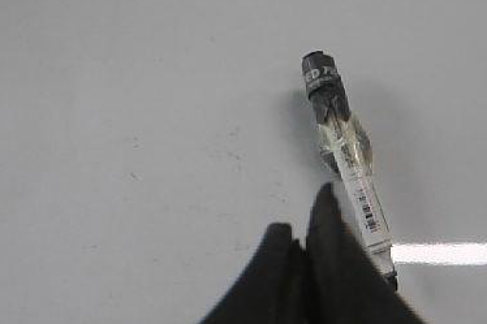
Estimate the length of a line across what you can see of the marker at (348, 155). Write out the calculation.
Physical size ≈ 11.5 cm
Edge pixels: (305, 57), (390, 249)
Size in the image = √((390 - 305)² + (249 - 57)²) = 210 px
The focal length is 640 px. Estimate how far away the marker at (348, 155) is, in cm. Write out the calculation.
Depth = focal length · physical size / size in the image = 640 · 11.5 / 210 = 35.0 cm
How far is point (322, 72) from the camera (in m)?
0.351
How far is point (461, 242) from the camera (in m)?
0.363
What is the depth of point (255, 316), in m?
0.085
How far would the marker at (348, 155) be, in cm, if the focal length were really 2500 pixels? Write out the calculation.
Depth = focal length · physical size / size in the image = 2500 · 11.5 / 210 = 136.9 cm
